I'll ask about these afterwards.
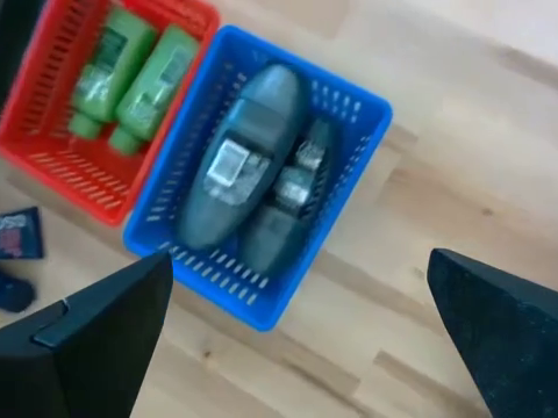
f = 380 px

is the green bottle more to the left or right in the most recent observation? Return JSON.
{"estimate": "left"}

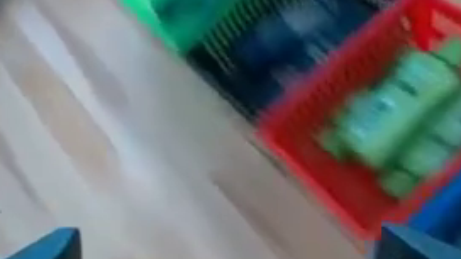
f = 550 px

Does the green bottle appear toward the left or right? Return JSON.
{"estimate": "right"}

